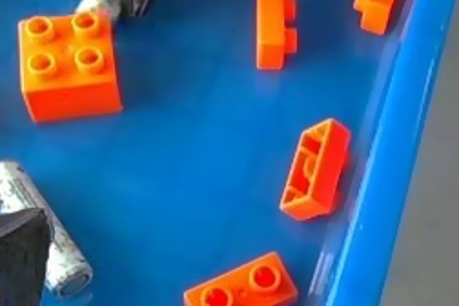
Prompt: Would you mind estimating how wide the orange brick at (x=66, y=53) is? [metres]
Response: 0.029 m.

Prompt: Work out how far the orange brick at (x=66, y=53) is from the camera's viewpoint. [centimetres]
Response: 23.1 cm.

